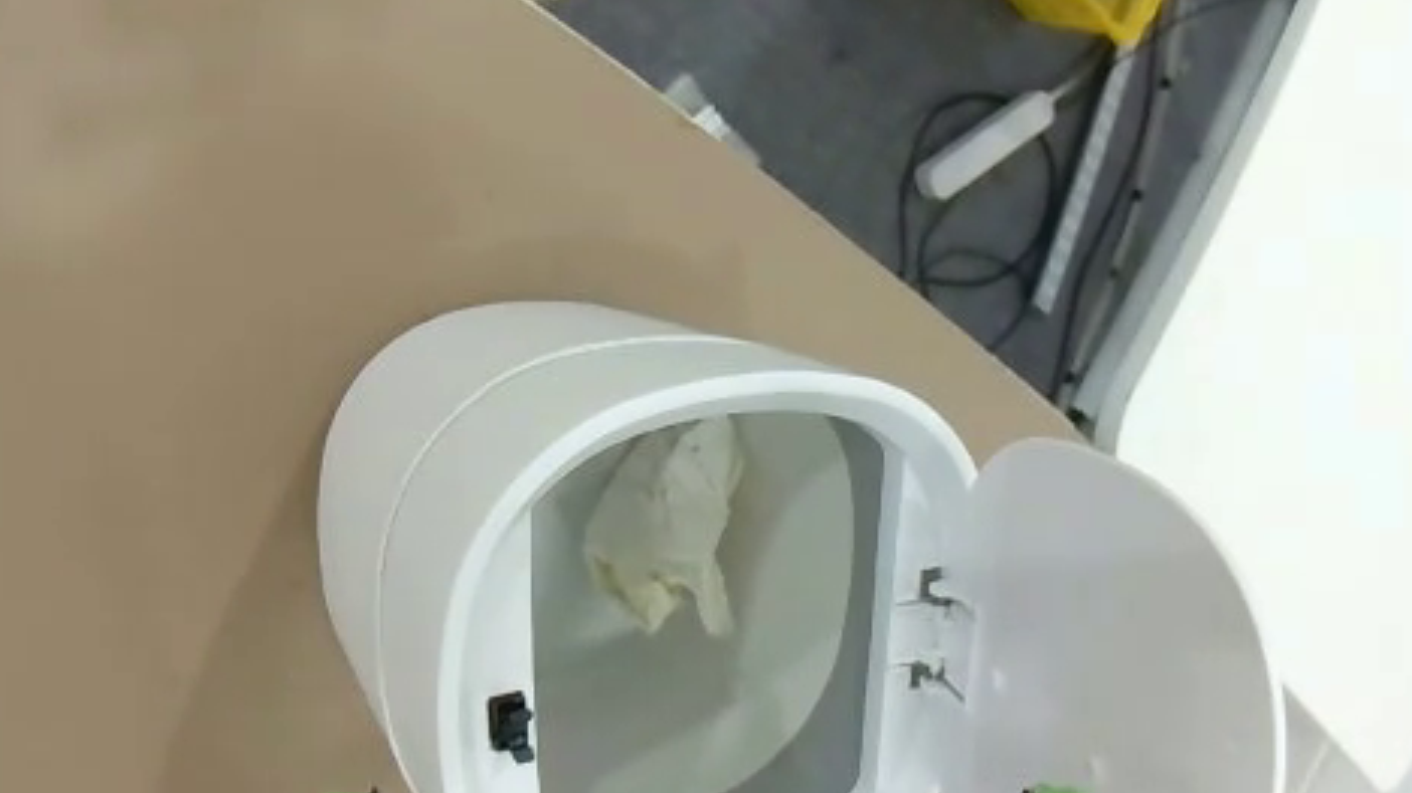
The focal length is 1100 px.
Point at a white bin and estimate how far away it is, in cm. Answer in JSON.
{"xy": [414, 568], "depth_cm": 20.5}
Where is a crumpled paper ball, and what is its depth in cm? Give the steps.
Location: (668, 526)
Opposite edges: (588, 517), (726, 527)
Apparent size = √((726 − 588)² + (527 − 517)²) = 138 px
Actual size ≈ 4.2 cm
Depth = focal length × actual size ÷ apparent size = 1100 × 4.2 ÷ 138 = 33.5 cm
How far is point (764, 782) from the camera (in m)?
0.291
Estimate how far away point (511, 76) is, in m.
0.297
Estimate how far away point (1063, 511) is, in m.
0.203
